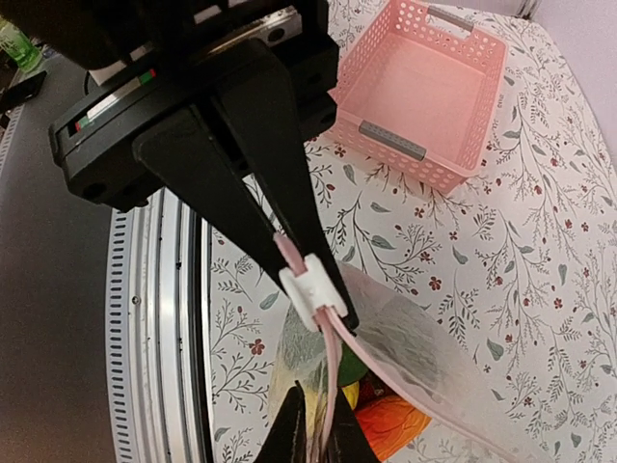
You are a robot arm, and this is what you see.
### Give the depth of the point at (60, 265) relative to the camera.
39.5 centimeters

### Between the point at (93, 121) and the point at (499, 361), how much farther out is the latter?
27.1 centimeters

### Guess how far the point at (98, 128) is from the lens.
7.6 centimeters

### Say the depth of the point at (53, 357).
35.3 centimeters

